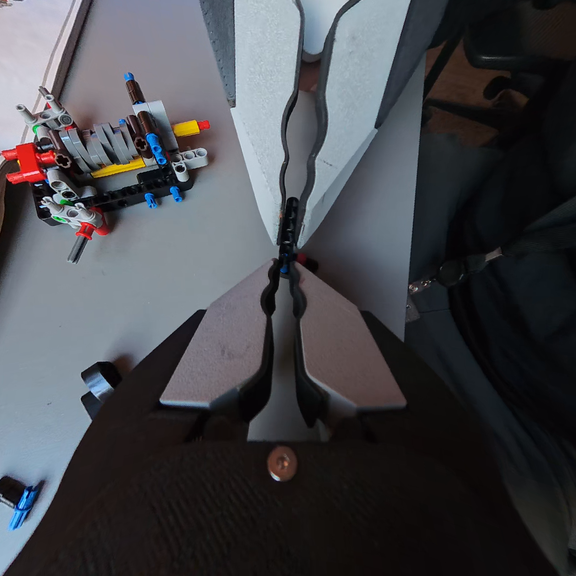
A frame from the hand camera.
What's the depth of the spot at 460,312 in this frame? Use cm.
about 27.5 cm

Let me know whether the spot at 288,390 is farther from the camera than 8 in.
no

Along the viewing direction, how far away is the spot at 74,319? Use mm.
about 141 mm

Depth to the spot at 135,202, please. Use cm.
about 16.1 cm

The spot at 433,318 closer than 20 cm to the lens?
no

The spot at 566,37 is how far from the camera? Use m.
about 0.276 m

